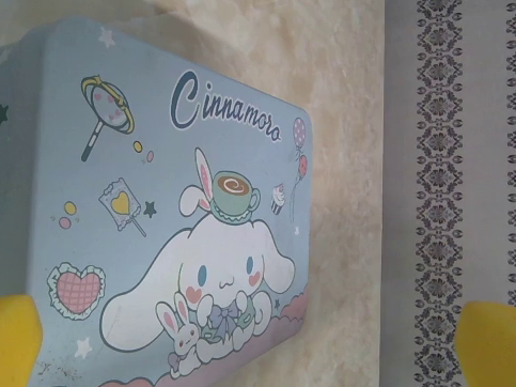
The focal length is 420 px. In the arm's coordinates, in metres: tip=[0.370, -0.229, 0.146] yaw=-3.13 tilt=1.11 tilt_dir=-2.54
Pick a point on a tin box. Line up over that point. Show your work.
Tin box: pixel (124, 173)
Where the gripper would land: (86, 289)
Gap right in the picture ~ 0.012 m
Gap up in the picture ~ 0.034 m
Picture right, in the arm's axes = (cos(yaw), sin(yaw)) = (cos(-3.13), sin(-3.13)) = (-1.000, -0.012)
Picture up, in the arm's axes = (-sin(yaw), cos(yaw)) = (0.012, -1.000)
Move = gap right * picture right + gap up * picture up = 0.012 * (-1.000, -0.012) + 0.034 * (0.012, -1.000) = (-0.012, -0.034) m
Target = tip + move = (0.370, -0.229) + (-0.012, -0.034) = (0.358, -0.263) m
Distance to move = sqrt((-0.012)**2 + (-0.034)**2) = 0.036 m
Lined up before moving (within 0.02 m)? 0.036 >= 0.02, so no
